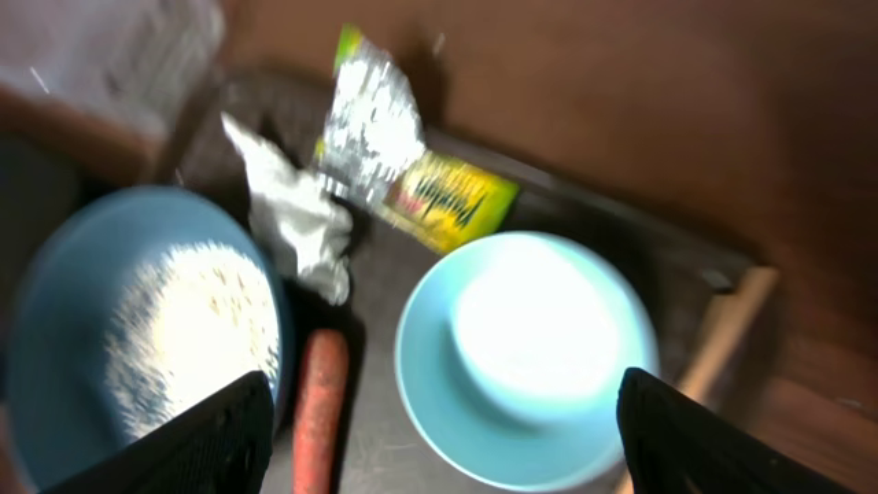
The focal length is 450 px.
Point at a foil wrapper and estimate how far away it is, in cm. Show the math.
Position in the image: (373, 146)
Edge pixels: (360, 205), (392, 62)
Size in pixels = sqrt((392 - 360)**2 + (205 - 62)**2) = 147 px
Actual size ~ 8.5 cm
Depth = focal length * actual size / size in pixels = 450 * 8.5 / 147 = 26.0 cm
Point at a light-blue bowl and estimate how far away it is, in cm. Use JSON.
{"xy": [523, 454], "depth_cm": 21.5}
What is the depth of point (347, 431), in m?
0.27
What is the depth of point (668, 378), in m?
0.24
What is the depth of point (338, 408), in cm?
26.1
